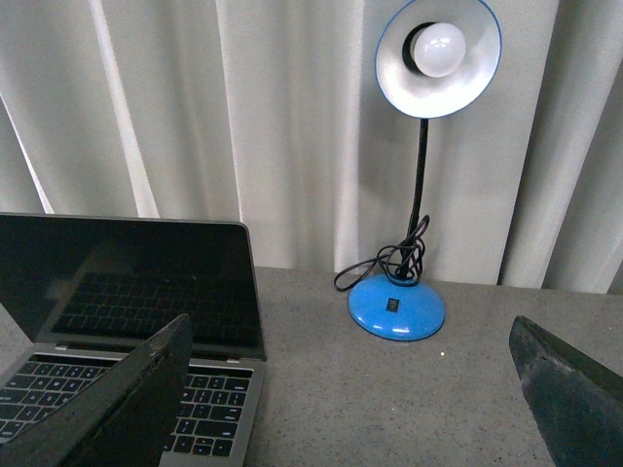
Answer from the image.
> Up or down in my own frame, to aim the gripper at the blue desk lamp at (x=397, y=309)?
For pointing at the blue desk lamp at (x=397, y=309), the required vertical shift in gripper coordinates is down.
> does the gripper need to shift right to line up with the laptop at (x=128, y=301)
No
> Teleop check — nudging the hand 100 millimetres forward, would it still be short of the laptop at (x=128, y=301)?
Yes
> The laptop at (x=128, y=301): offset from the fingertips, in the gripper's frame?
The hand-frame displacement from the fingertips to the laptop at (x=128, y=301) is 208 millimetres to the left, 198 millimetres down and 251 millimetres forward.
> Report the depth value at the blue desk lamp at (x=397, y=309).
The camera is 524 millimetres from the blue desk lamp at (x=397, y=309).
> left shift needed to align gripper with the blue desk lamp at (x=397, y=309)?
No
